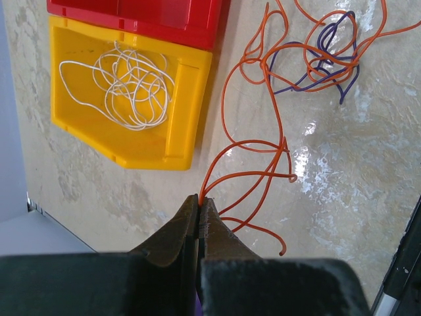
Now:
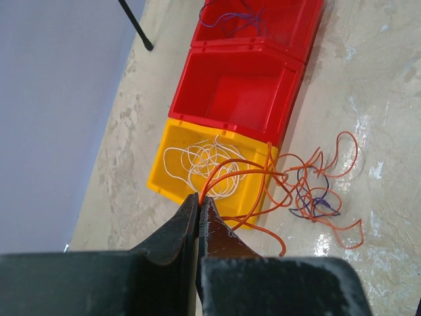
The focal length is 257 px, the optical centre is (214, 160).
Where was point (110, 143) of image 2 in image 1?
[21, 65]
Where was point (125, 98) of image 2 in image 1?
out of view
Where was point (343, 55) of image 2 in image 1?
out of view
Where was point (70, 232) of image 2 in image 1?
[23, 180]
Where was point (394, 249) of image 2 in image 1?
[388, 137]
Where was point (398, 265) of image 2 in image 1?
on the gripper
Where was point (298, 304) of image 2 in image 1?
on the gripper
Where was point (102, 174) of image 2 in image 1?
[27, 108]
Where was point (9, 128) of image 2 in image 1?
out of view
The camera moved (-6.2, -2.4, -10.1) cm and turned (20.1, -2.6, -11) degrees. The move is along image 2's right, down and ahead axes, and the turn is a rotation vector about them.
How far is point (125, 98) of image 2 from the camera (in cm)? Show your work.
In image 1: out of view, so can't triangulate
Estimated depth: about 65.6 cm
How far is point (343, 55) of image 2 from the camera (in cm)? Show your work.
In image 1: out of view, so can't triangulate
Estimated depth: about 34.6 cm
